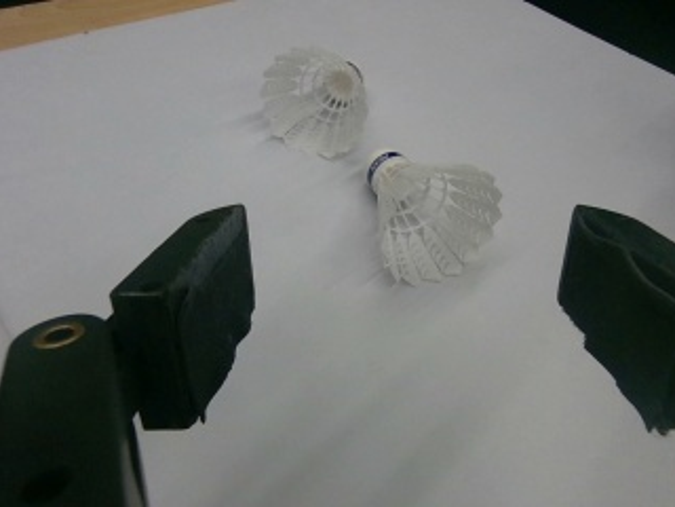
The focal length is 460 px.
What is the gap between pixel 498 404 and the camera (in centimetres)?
19.4

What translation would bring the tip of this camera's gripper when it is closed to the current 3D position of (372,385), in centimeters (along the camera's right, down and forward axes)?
(0.1, 6.1, 8.9)

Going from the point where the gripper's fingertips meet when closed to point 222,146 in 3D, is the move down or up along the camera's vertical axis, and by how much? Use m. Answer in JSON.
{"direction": "up", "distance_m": 0.059}

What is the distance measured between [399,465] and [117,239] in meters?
0.167

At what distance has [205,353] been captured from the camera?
0.081 m

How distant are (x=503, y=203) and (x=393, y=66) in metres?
0.161

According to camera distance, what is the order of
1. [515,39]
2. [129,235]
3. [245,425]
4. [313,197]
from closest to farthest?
[245,425], [129,235], [313,197], [515,39]

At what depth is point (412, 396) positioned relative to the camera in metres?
0.194

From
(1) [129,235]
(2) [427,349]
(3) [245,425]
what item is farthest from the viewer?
(1) [129,235]

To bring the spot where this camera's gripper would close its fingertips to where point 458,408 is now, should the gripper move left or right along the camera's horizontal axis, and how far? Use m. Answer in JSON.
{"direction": "right", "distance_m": 0.038}

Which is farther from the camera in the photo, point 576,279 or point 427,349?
point 427,349

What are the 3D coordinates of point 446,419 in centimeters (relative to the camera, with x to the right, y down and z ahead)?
(4.6, 6.9, 18.8)

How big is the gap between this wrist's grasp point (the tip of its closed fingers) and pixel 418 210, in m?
0.140

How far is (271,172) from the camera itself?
27.1cm

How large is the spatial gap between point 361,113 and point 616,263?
20.6cm

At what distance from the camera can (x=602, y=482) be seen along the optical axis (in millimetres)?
177

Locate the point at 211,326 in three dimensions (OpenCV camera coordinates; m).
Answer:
(-0.022, 0.013, 0.083)

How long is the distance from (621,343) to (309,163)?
22.3 cm

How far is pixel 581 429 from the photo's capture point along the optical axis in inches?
7.47

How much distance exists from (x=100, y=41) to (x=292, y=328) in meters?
0.274

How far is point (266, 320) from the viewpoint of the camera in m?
0.210

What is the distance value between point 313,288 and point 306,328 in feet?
0.073

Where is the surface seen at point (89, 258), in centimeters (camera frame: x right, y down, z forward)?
(-11.5, 0.2, 22.2)

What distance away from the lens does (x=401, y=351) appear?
0.207m

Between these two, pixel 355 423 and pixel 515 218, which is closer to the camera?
pixel 355 423

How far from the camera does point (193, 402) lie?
3.07 inches

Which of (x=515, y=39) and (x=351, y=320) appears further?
(x=515, y=39)
